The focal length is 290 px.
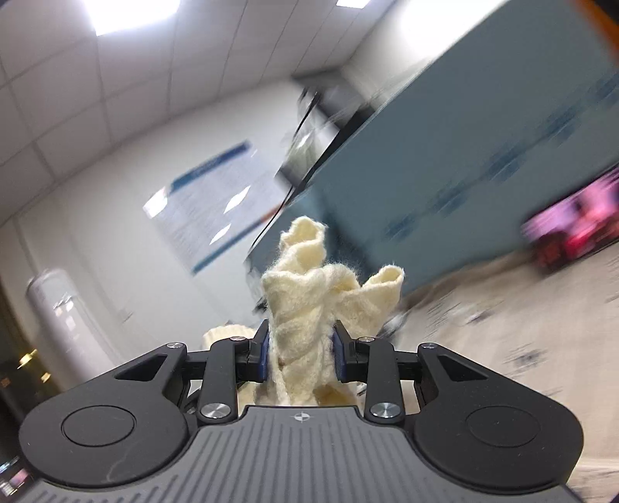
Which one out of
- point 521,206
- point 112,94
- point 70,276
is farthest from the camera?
point 70,276

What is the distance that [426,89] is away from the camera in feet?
0.863

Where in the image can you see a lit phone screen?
(573, 228)

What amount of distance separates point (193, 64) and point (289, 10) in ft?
3.274

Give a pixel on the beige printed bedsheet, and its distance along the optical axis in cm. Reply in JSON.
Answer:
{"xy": [522, 329], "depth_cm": 21.3}

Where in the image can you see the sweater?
[310,294]

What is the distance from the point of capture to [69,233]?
1741 millimetres

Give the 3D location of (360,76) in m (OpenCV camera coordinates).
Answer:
(0.827, -2.575, 3.454)

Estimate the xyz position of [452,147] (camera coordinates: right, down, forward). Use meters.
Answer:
(0.173, -0.127, 0.283)

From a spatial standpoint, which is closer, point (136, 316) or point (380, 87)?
point (136, 316)

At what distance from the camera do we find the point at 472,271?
33.0 centimetres

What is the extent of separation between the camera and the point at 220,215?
2307mm

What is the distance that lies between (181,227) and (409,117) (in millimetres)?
2149

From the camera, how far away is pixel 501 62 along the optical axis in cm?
19.1

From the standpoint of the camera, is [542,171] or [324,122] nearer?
[542,171]

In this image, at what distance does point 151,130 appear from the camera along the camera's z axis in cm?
222.2

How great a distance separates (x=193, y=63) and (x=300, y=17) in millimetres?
1147

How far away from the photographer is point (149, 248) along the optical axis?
2.009 m

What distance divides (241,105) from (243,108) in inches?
1.41

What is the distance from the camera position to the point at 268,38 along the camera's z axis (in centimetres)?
211.8
